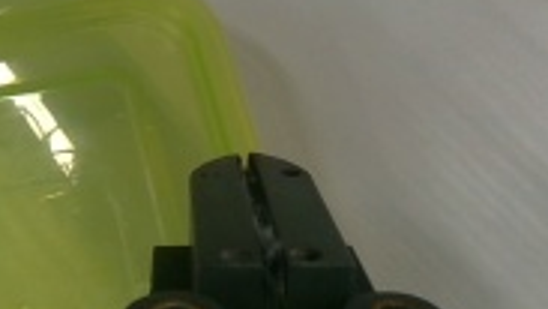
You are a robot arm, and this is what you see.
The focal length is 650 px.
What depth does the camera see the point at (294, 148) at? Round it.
19 centimetres

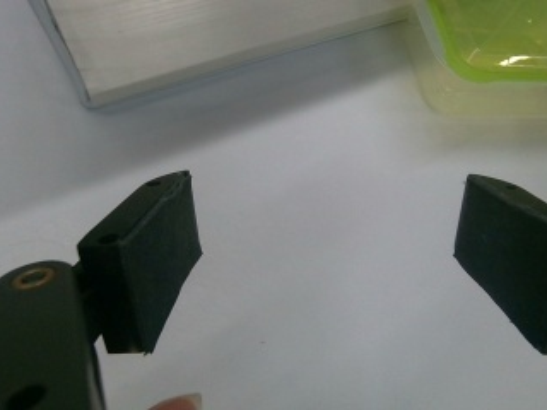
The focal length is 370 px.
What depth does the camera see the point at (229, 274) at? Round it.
19 centimetres

